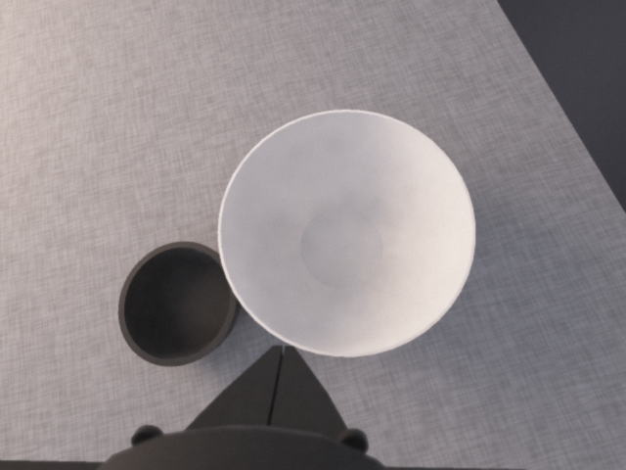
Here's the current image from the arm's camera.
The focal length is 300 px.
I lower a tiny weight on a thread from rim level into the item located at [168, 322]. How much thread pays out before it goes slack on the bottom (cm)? 2.2 cm
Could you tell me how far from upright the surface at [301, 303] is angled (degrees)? 43 deg
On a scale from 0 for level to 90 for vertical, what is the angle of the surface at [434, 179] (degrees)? 79 deg
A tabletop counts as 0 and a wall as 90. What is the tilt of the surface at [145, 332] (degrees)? 78 deg
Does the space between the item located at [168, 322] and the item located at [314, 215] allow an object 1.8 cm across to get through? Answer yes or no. no
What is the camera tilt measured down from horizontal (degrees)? 75 deg
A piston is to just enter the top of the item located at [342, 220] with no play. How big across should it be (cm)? 11.2 cm
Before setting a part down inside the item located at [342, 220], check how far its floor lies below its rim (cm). 5.6 cm
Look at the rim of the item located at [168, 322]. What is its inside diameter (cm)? 6.1 cm
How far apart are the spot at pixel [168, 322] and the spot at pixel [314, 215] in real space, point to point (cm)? 11.3 cm
